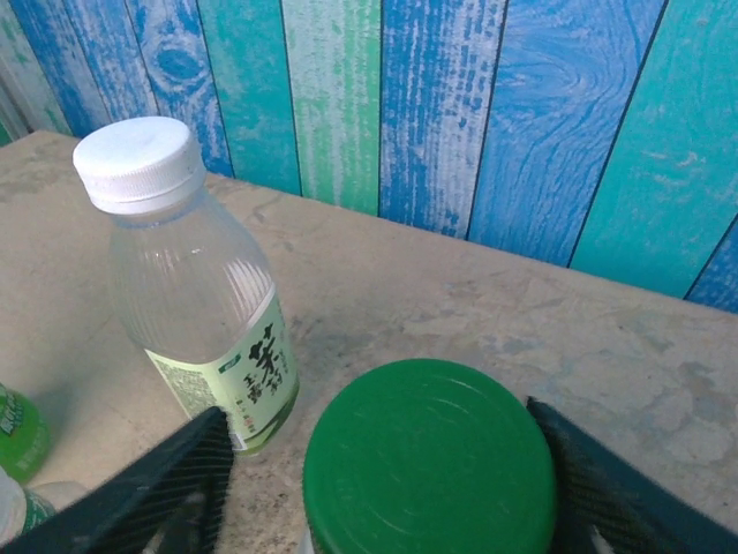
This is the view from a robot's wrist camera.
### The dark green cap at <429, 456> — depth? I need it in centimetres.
Roughly 7.3 cm

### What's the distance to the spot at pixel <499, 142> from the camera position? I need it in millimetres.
Roughly 368 mm

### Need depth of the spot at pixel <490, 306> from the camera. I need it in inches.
Roughly 14.2 in

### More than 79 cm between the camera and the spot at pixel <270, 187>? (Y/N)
N

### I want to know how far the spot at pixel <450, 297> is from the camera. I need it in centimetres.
Roughly 36.9 cm

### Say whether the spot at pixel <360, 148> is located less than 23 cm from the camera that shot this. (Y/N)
N

